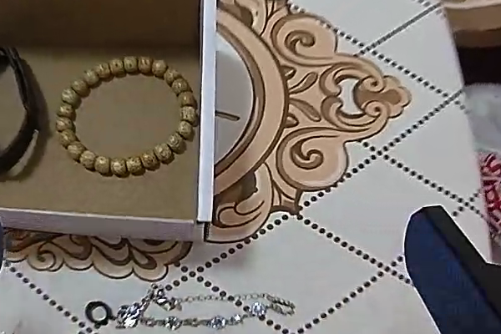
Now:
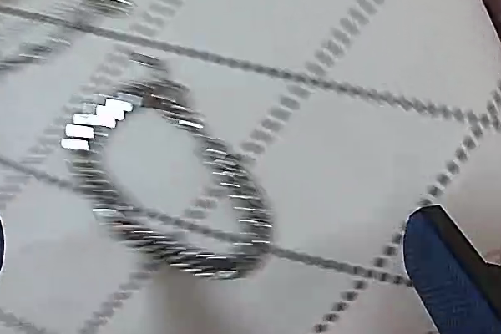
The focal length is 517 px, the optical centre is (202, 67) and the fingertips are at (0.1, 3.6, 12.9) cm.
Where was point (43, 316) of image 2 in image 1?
out of view
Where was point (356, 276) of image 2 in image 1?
out of view
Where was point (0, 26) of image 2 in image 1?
[193, 290]
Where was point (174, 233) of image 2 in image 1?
out of view
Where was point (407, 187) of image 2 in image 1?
out of view
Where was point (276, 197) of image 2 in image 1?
out of view
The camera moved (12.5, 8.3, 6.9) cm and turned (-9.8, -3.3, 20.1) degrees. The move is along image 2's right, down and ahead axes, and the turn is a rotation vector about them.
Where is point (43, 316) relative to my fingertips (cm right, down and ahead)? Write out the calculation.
In image 1: out of view, so can't triangulate
Depth by eye ≈ 16.7 cm
Right of the camera ≈ -5.9 cm
Down from the camera ≈ 9.2 cm
Offset = (right, down, depth) − fingertips = (-5.9, 9.2, 16.7) − (0.1, 3.6, 12.9) = (-6.0, 5.6, 3.8) cm
Between the fingers? no
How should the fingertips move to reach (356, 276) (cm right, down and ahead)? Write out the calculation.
In image 1: out of view, so can't triangulate
Depth by eye ≈ 15.4 cm
Right of the camera ≈ 5.0 cm
Down from the camera ≈ 6.9 cm
Offset = (right, down, depth) − fingertips = (5.0, 6.9, 15.4) − (0.1, 3.6, 12.9) = (4.9, 3.3, 2.5) cm
Between the fingers? no
